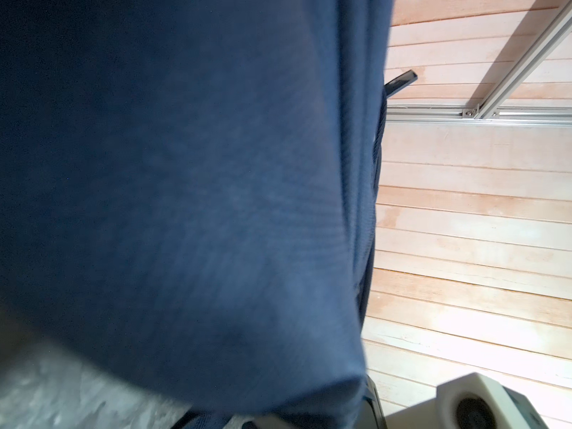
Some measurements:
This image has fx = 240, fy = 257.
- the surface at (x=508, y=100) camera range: 623 millimetres
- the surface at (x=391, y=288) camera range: 711 millimetres
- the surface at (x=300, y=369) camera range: 69 millimetres
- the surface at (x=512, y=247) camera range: 636 millimetres
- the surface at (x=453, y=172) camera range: 695 millimetres
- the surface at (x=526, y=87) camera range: 570 millimetres
